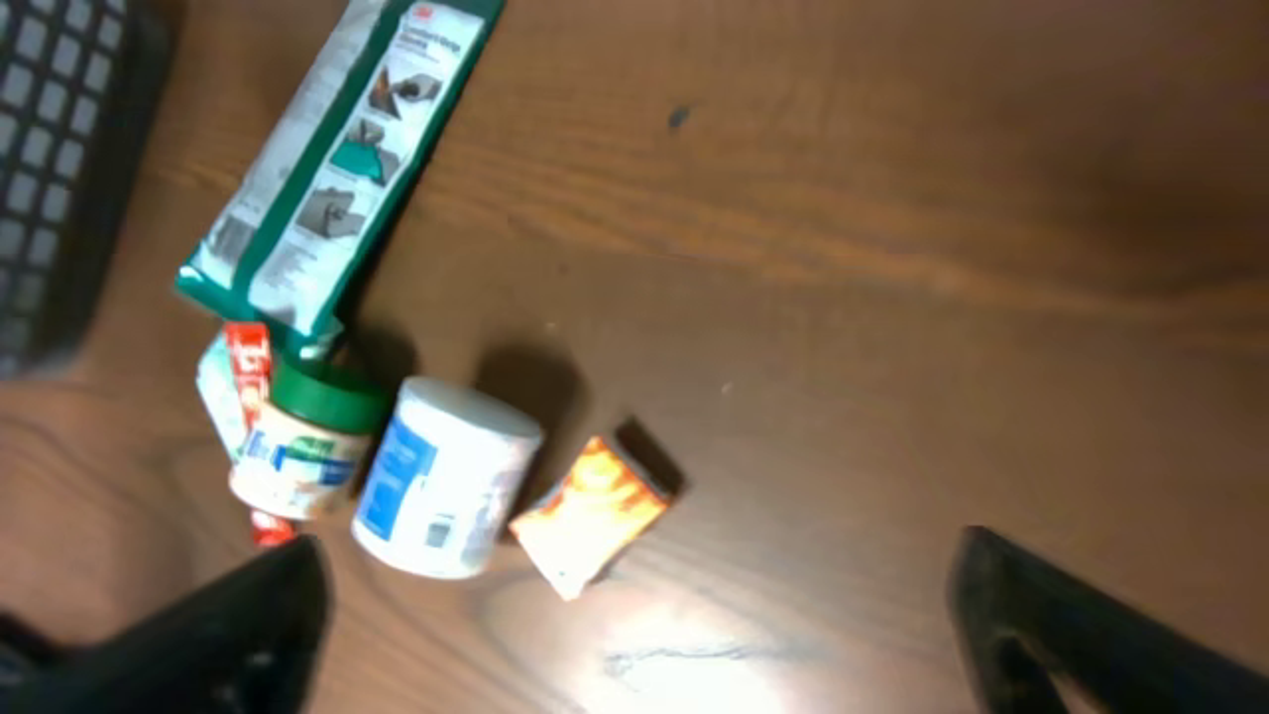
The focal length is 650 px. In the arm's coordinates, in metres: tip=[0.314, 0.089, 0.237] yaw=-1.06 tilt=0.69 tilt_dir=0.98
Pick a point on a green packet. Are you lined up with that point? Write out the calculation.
Green packet: at (302, 225)
Where the gripper would land if it went straight down: (803, 506)
Offset right in the image ~ -0.316 m
Offset up in the image ~ 0.176 m
Image right, in the arm's axes = (cos(yaw), sin(yaw)) = (cos(-1.06), sin(-1.06)) = (0.489, -0.872)
Image up, in the arm's axes = (-sin(yaw), cos(yaw)) = (0.872, 0.489)
Move = offset right * image right + offset up * image up = -0.316 * (0.489, -0.872) + 0.176 * (0.872, 0.489) = (-0.001, 0.362) m
Target = tip + move = (0.314, 0.089) + (-0.001, 0.362) = (0.313, 0.451) m
Distance to move = sqrt((-0.001)**2 + 0.362**2) = 0.362 m
Lined up (within 0.02 m)? 0.362 >= 0.02, so no
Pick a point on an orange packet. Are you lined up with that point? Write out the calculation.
Orange packet: at (605, 502)
Where the gripper would land if it went straight down: (803, 506)
Offset right in the image ~ -0.095 m
Offset up in the image ~ 0.000 m
Image right, in the arm's axes = (cos(yaw), sin(yaw)) = (cos(-1.06), sin(-1.06)) = (0.489, -0.872)
Image up, in the arm's axes = (-sin(yaw), cos(yaw)) = (0.872, 0.489)
Move = offset right * image right + offset up * image up = -0.095 * (0.489, -0.872) + 0.000 * (0.872, 0.489) = (-0.046, 0.083) m
Target = tip + move = (0.314, 0.089) + (-0.046, 0.083) = (0.268, 0.172) m
Distance to move = sqrt((-0.046)**2 + 0.083**2) = 0.095 m
Lined up (within 0.02 m)? 0.095 >= 0.02, so no
